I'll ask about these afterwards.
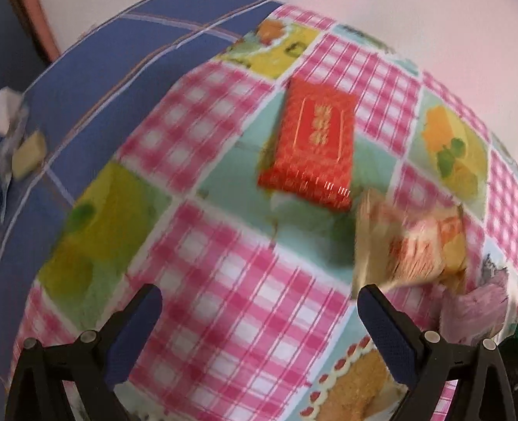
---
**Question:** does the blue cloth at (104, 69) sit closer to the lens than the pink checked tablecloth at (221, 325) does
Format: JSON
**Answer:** {"result": false}

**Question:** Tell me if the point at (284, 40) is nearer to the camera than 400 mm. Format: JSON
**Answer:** {"result": true}

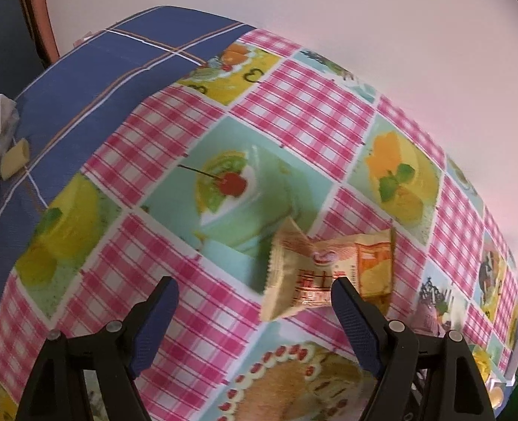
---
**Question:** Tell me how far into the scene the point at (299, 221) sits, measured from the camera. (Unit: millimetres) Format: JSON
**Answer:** {"result_mm": 174}

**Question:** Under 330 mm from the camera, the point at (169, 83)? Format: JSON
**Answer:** {"result": true}

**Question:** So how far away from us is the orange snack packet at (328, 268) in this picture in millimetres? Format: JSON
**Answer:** {"result_mm": 123}

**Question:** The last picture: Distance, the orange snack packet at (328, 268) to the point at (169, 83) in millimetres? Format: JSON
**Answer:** {"result_mm": 227}

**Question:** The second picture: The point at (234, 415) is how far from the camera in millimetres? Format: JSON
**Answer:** {"result_mm": 112}

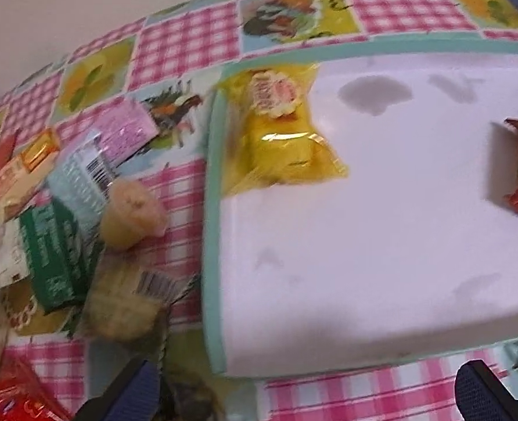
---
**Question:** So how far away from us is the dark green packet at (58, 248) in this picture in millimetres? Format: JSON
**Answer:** {"result_mm": 207}

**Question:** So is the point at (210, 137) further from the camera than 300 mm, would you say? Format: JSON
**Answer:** {"result": false}

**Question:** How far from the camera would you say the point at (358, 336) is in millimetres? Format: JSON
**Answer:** {"result_mm": 167}

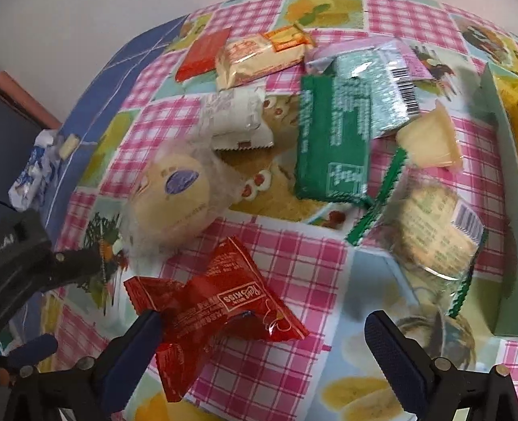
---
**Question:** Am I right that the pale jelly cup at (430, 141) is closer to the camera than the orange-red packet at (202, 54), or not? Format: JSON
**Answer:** {"result": true}

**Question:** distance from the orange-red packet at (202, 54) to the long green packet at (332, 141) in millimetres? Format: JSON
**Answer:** {"result_mm": 221}

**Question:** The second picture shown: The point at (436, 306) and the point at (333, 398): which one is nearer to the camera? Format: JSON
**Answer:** {"result": "point at (333, 398)"}

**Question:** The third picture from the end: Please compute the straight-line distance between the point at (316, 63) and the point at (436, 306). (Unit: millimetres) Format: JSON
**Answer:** {"result_mm": 312}

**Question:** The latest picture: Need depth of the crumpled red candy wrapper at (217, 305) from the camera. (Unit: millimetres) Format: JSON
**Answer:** {"result_mm": 92}

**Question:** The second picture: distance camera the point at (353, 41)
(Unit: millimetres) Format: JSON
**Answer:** {"result_mm": 221}

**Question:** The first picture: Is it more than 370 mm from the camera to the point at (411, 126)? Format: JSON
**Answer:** {"result": false}

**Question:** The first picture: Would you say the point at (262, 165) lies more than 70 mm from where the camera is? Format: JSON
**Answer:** {"result": true}

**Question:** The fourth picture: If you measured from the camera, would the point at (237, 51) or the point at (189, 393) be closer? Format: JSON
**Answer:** {"result": "point at (189, 393)"}

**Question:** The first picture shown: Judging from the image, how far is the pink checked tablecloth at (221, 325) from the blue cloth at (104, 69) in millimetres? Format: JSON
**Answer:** {"result_mm": 228}

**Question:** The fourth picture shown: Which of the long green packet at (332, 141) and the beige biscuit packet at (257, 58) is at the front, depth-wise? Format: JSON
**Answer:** {"result": "long green packet"}

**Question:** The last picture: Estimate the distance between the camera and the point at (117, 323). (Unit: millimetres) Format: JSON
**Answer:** {"result_mm": 160}

